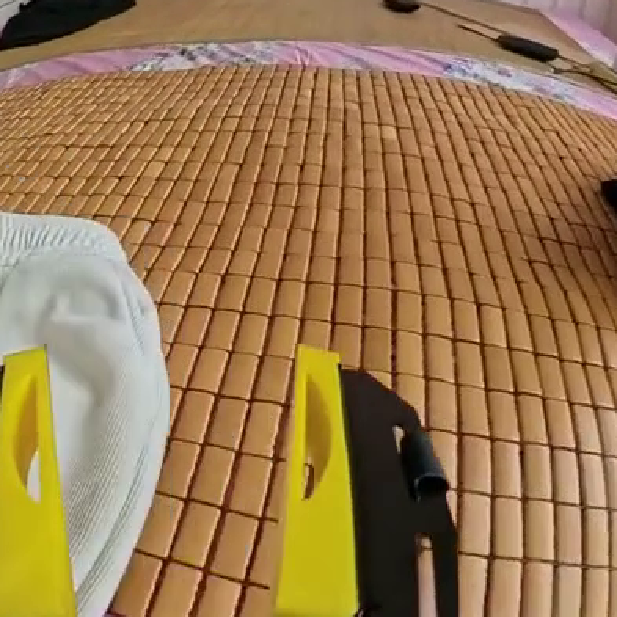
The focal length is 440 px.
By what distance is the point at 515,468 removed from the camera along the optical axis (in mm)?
295

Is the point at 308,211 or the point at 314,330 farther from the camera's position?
the point at 308,211

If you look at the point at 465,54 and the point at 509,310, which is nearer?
the point at 509,310

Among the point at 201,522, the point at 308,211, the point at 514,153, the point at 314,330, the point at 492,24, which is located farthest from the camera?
the point at 492,24

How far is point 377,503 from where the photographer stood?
78 millimetres

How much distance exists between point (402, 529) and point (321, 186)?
47.5cm

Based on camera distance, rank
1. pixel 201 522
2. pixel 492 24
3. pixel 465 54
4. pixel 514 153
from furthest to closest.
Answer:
1. pixel 492 24
2. pixel 465 54
3. pixel 514 153
4. pixel 201 522

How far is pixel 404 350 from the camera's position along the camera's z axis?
353 millimetres

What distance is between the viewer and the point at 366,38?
0.956 meters

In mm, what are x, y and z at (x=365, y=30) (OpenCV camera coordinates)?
(179, -682, 1007)

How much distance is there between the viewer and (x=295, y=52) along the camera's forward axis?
2.792ft

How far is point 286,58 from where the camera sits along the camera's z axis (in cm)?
82.7

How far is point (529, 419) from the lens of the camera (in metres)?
0.321

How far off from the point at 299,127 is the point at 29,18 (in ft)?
4.368

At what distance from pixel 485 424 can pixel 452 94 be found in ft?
2.055

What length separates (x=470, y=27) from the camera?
1116 mm

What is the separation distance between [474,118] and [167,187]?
0.493 metres

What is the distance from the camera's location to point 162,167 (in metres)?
0.532

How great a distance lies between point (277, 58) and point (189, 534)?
866 mm

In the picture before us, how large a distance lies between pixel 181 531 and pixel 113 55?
1.071 metres

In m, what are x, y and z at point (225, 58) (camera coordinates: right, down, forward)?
(-0.143, -0.521, 0.838)

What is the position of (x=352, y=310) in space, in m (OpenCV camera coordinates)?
(0.037, 0.001, 0.378)

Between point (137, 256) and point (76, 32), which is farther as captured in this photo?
point (76, 32)
